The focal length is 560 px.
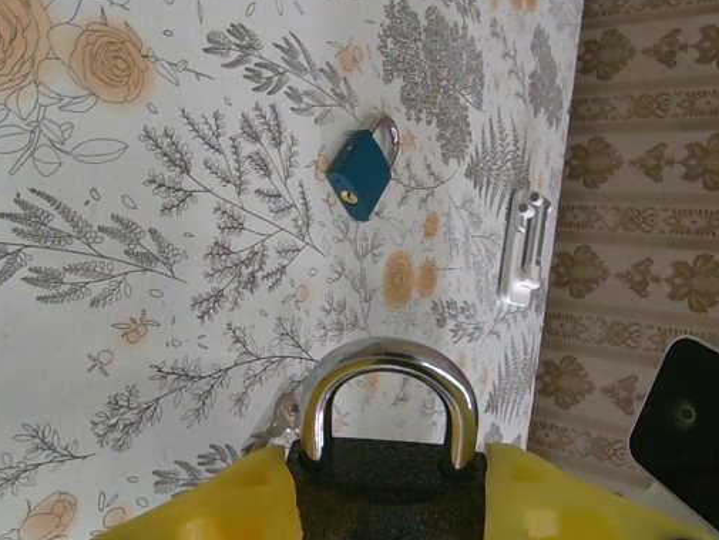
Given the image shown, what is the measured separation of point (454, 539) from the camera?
0.257 feet

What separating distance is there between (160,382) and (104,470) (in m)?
0.038

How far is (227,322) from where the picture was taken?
0.833 ft

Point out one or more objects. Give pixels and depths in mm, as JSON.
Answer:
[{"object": "blue padlock", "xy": [363, 173], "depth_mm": 307}, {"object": "silver latch", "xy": [524, 244], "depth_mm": 533}, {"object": "black padlock", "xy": [383, 506], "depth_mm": 76}, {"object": "silver shackle", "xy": [387, 385], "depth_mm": 375}]

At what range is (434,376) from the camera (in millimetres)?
81

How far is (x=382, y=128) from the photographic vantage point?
32.5 cm

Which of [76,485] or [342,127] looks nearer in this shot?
[76,485]

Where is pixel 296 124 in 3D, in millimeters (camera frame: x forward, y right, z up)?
(279, -31, 72)

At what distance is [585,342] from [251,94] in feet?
1.852

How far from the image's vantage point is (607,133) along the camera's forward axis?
0.693 meters

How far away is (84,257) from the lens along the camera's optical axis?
0.650 feet

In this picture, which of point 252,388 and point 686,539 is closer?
point 686,539

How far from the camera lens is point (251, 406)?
272mm

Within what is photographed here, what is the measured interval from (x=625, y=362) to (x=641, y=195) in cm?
20.4

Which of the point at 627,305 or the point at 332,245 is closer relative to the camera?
the point at 332,245

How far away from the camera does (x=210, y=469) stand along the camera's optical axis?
254 mm

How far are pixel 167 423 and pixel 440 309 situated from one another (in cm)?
24.5

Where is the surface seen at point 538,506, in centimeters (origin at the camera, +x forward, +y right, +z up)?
(7.0, 2.3, -3.1)
